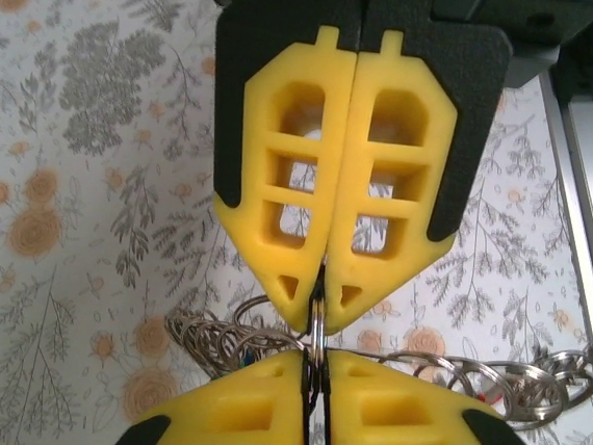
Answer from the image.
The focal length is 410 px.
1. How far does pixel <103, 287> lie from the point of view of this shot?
~32.2 centimeters
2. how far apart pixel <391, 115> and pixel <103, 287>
~30.1 centimeters
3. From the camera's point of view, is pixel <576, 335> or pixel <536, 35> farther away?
Pixel <576, 335>
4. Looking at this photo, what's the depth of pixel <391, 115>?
~8.7 centimeters
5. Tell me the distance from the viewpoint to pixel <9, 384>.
~30.4 centimeters
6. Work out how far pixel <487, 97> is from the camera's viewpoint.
~7.2 centimeters
